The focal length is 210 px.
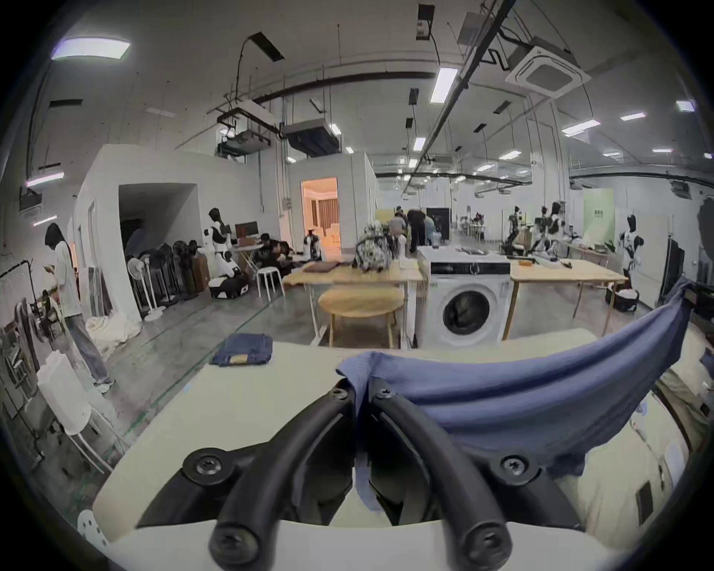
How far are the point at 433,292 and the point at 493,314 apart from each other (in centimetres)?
49.8

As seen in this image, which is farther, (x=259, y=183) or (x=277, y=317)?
(x=259, y=183)

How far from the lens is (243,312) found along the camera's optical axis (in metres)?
2.693

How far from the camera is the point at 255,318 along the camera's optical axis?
2.488 m

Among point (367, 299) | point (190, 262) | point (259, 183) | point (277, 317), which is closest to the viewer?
point (367, 299)

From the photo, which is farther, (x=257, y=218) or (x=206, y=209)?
(x=257, y=218)

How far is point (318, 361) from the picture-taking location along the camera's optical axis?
32.32 inches

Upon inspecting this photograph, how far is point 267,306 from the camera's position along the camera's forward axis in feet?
9.270

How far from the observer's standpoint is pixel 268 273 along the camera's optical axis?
10.158 ft

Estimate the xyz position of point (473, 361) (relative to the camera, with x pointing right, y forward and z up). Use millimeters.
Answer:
(469, 743, -306)

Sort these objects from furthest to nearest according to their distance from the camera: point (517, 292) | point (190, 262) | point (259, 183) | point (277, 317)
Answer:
point (259, 183) → point (190, 262) → point (277, 317) → point (517, 292)

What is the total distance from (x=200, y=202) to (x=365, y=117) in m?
6.440

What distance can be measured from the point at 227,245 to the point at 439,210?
22.714 feet

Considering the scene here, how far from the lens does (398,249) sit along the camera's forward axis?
107.45 inches

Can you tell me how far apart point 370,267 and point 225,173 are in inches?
199.97

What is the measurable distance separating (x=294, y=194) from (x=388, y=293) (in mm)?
5386

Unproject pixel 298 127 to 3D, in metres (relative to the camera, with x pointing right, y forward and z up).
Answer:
(-1.366, 3.880, 3.678)

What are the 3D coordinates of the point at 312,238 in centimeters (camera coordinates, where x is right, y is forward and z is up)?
(-73.8, 339.6, 78.5)

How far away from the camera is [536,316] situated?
2.042m

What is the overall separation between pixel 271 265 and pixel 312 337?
1952 millimetres

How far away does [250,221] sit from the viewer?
17.109ft

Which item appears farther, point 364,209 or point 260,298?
point 364,209

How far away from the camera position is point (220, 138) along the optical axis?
12.757 feet
